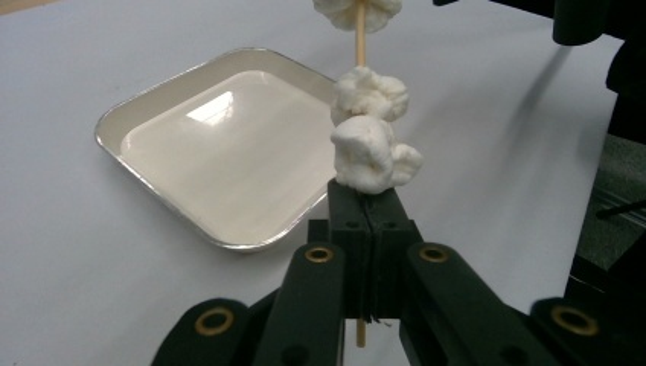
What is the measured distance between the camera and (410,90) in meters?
0.29

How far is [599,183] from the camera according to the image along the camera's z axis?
3.521 feet

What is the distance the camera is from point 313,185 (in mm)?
209

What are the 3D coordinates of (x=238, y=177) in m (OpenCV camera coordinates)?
(-0.053, -0.004, 0.207)

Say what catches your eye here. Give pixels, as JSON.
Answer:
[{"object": "skewer", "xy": [360, 46]}]

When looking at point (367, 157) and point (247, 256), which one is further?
point (247, 256)

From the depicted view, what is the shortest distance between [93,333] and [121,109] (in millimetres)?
140

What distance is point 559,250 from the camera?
193 millimetres

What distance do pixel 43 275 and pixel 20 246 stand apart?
24 millimetres

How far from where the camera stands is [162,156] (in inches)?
8.43

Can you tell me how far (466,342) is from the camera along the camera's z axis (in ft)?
0.16

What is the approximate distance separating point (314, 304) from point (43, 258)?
17.8 centimetres

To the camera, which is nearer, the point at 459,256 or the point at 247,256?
the point at 459,256

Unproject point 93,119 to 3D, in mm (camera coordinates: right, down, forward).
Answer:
(-164, -45, 234)

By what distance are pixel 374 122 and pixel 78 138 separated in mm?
221

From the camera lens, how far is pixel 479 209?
0.21 metres

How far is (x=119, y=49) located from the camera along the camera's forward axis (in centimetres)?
29.3

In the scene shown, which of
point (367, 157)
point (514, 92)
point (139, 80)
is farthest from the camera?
point (514, 92)
